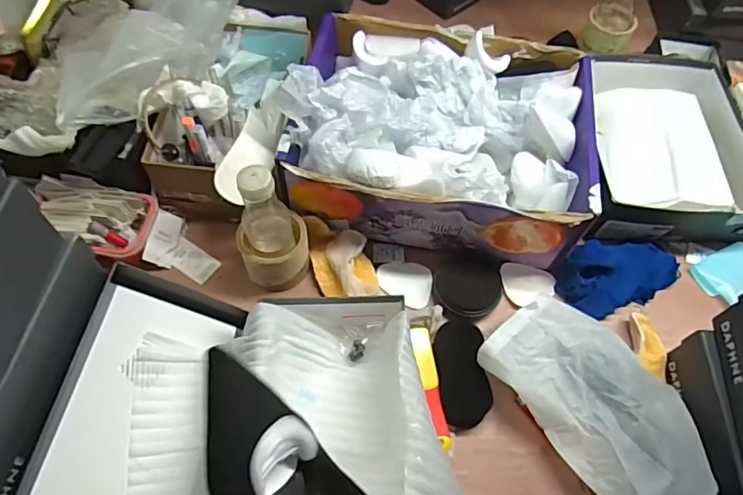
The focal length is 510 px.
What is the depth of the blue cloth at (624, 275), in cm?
74.3
